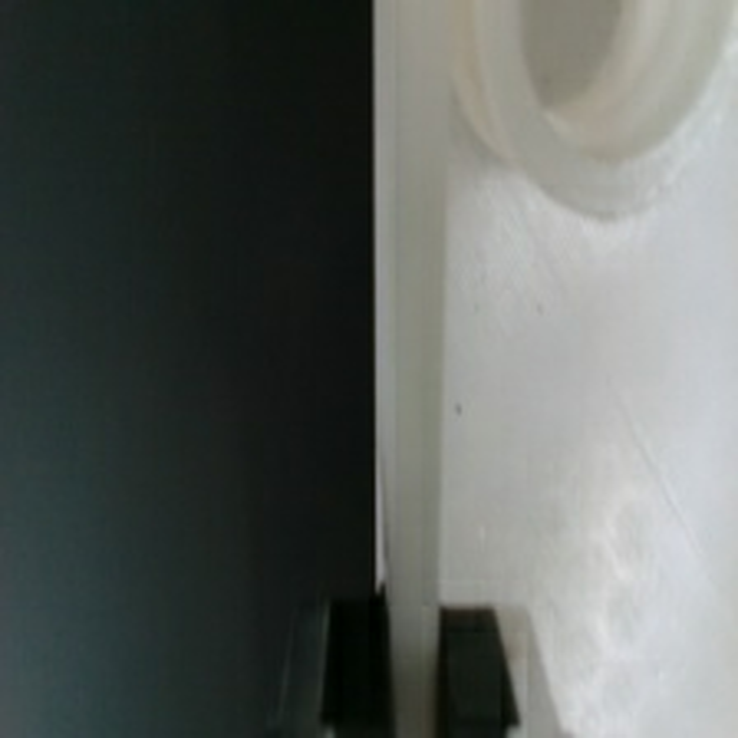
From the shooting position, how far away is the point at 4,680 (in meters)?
0.124
